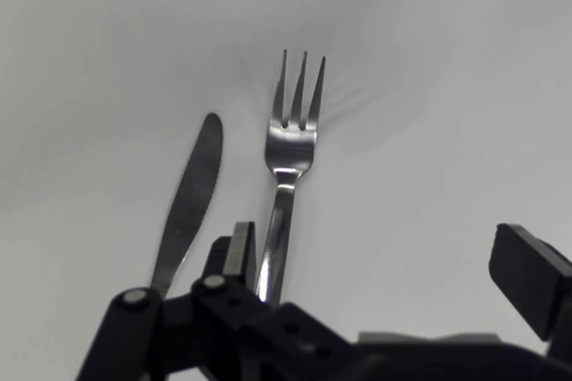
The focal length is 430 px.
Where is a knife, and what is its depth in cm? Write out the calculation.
Pixel: (198, 182)
Opposite edges: (173, 200), (206, 212)
Size in the image = sqrt((206 - 173)**2 + (212 - 200)**2) = 35 px
Physical size ~ 1.7 cm
Depth = focal length * physical size / size in the image = 430 * 1.7 / 35 = 20.9 cm
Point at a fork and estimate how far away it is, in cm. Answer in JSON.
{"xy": [290, 132], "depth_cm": 22.1}
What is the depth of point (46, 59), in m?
0.21
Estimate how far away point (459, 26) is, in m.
0.23
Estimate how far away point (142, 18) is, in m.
0.22
